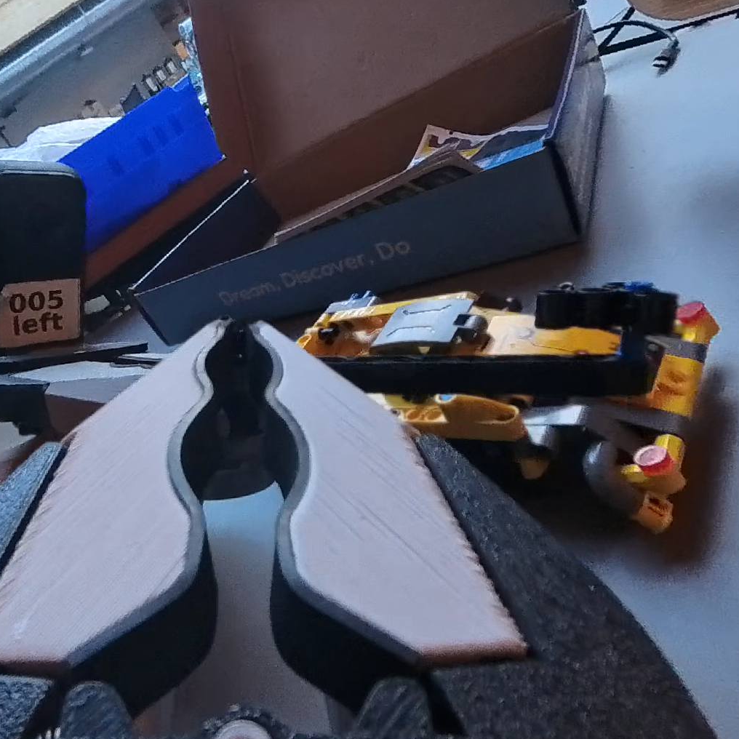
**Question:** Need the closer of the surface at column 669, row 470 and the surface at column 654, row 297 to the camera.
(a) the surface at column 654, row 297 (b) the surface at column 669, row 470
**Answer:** (b)

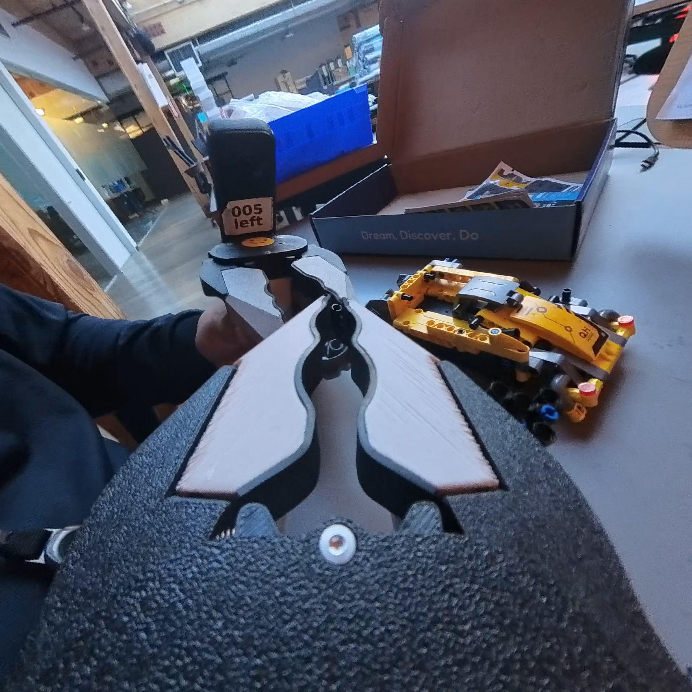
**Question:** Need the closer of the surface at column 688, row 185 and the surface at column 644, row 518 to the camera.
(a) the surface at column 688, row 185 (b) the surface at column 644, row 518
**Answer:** (b)

